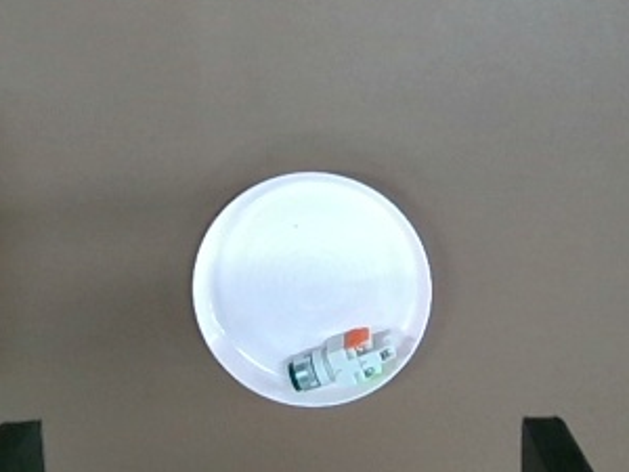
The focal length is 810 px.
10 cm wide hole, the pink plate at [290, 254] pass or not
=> No.
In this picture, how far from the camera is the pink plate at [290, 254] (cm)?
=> 63.5
